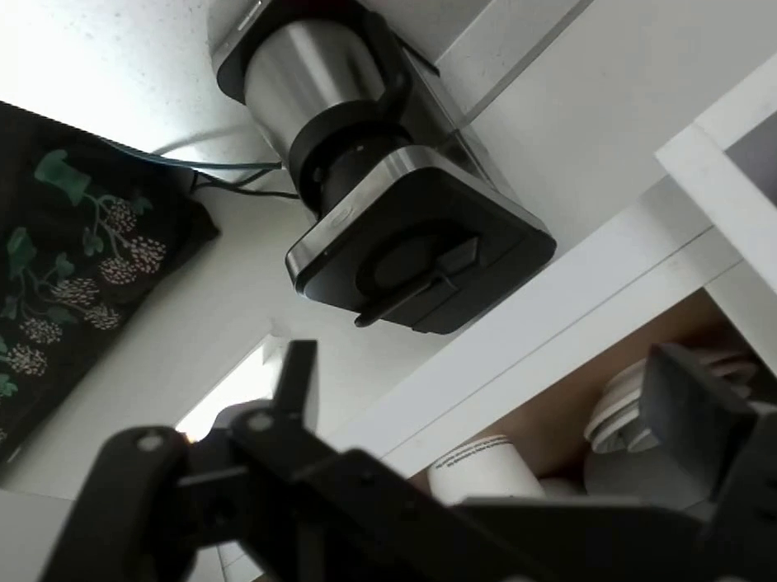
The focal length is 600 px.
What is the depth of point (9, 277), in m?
1.24
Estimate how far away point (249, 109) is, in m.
0.71
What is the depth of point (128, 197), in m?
1.09
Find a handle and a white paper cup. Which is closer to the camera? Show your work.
Handle: pixel (388, 54), depth: about 59.1 cm
White paper cup: pixel (480, 471), depth: about 30.9 cm
Depths: 30.9 < 59.1
Closer: white paper cup
